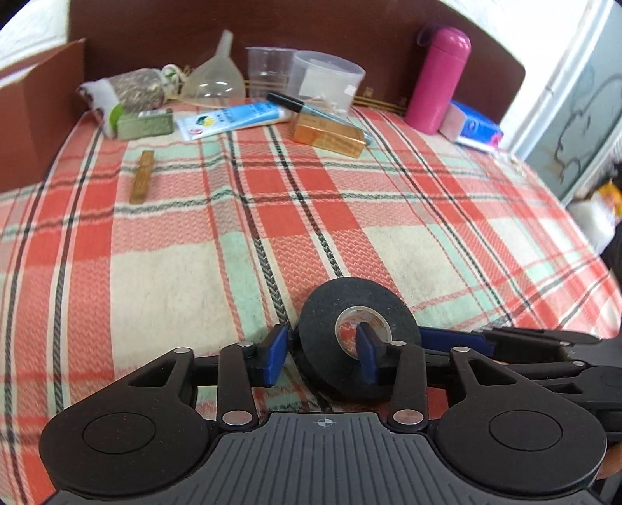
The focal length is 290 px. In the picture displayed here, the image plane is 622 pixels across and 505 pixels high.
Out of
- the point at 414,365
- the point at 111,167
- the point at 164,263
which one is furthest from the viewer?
the point at 111,167

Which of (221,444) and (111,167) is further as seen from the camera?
(111,167)

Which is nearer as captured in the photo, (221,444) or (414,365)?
(221,444)

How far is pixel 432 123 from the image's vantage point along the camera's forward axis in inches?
17.04

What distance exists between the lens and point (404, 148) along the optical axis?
377 millimetres

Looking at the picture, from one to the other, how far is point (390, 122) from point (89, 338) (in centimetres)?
46.9

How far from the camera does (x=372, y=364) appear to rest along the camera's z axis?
0.106 meters

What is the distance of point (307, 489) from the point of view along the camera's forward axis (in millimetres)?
40

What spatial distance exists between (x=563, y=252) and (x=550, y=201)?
20.6cm

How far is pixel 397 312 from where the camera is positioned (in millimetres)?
175

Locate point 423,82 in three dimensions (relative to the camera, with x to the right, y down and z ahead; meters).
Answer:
(0.165, -0.297, 0.390)

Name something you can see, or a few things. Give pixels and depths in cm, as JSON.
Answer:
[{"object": "plaid blanket", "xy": [163, 280], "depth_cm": 16.4}, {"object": "pink flask", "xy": [439, 80], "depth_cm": 37.0}, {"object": "wooden peg", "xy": [142, 177], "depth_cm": 19.7}]

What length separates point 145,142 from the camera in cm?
23.3

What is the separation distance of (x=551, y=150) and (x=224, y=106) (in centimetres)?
114.3

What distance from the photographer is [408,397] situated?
68 mm

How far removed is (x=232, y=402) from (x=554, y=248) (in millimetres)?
539

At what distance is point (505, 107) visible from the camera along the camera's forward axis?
523mm

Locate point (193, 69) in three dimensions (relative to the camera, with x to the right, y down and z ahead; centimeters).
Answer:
(-17.6, -26.5, 30.2)
